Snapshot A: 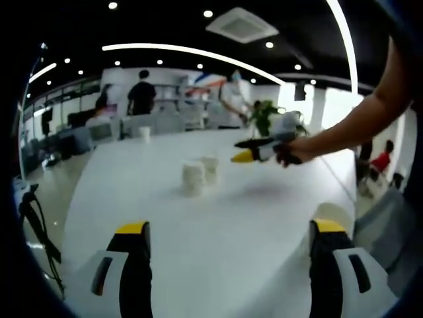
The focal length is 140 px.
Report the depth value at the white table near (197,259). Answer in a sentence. Looking through the camera, the white table near (197,259) is about 0.189 m away.
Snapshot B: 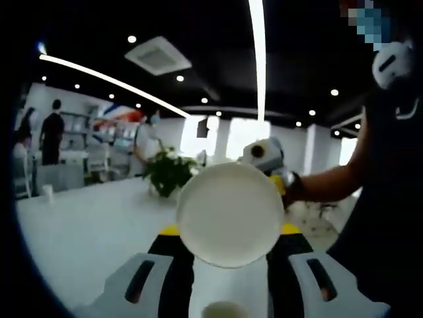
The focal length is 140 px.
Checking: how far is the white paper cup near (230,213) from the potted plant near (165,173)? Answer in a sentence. The segment joining the white paper cup near (230,213) and the potted plant near (165,173) has a length of 0.738 m.
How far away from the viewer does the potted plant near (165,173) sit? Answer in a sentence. Relative to the camera, the potted plant near (165,173) sits at a depth of 0.731 m.
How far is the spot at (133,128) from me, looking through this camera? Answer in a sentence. The spot at (133,128) lies at roughly 4.484 m from the camera.
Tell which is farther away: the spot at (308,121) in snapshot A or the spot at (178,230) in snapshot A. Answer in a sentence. Measured from the camera, the farther of the spot at (308,121) in snapshot A and the spot at (178,230) in snapshot A is the spot at (308,121) in snapshot A.
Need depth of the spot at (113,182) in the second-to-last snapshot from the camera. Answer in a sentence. The photo places the spot at (113,182) in the second-to-last snapshot at a depth of 0.346 m.
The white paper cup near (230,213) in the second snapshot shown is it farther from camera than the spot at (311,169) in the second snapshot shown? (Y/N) N.
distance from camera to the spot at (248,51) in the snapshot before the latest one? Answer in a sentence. The camera's distance to the spot at (248,51) in the snapshot before the latest one comes out to 3.126 m.
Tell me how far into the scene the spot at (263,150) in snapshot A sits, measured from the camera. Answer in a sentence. The estimated depth of the spot at (263,150) in snapshot A from the camera is 0.305 m.
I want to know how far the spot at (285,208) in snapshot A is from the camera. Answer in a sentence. The estimated depth of the spot at (285,208) in snapshot A from the camera is 0.333 m.
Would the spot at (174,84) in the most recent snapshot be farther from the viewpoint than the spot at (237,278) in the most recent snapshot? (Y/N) Y.
